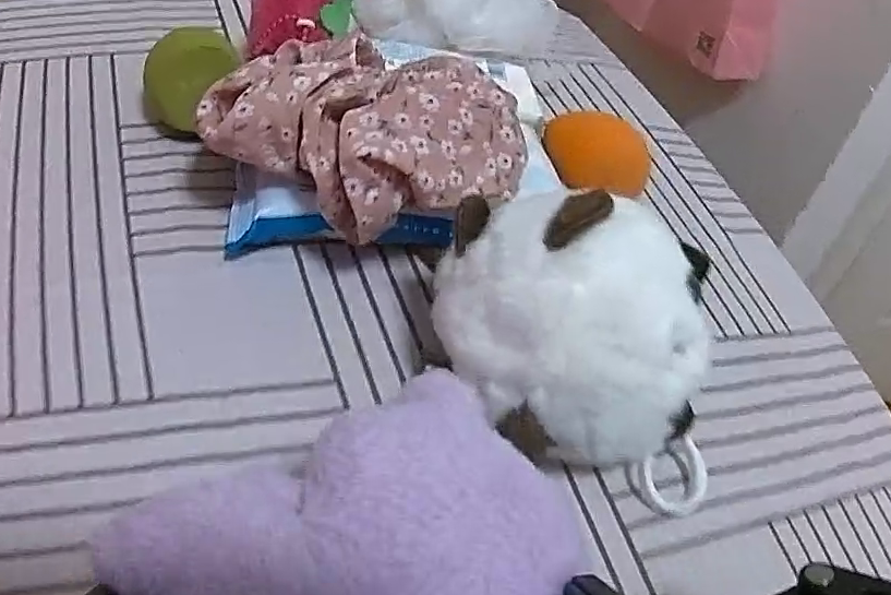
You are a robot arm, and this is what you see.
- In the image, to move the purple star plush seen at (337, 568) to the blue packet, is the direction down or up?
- up
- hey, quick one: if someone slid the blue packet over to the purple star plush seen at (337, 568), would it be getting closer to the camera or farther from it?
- closer
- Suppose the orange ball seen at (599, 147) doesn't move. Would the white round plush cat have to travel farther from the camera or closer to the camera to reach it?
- farther
